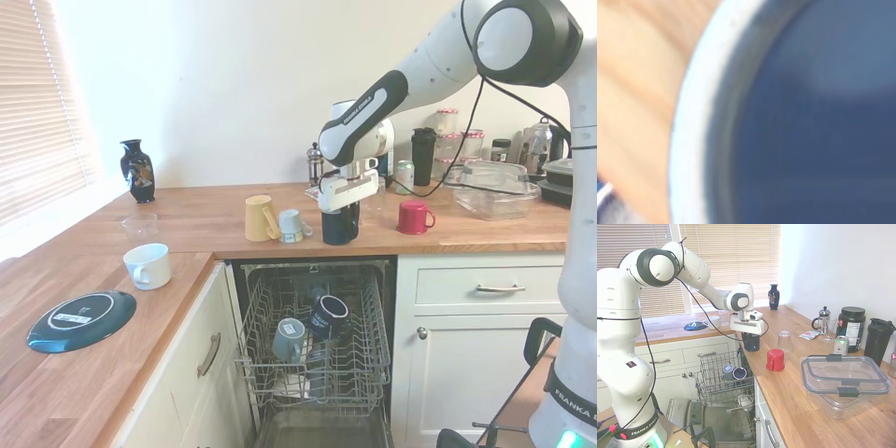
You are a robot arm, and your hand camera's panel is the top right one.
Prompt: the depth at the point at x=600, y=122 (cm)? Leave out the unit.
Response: 17.5

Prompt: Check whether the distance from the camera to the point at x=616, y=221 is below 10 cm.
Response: No.

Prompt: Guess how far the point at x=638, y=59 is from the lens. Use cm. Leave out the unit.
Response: 17.6

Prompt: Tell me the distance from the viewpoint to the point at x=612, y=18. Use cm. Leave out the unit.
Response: 17.5

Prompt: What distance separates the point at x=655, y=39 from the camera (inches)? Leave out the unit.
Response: 6.9

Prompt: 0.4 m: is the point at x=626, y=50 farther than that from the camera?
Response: No.

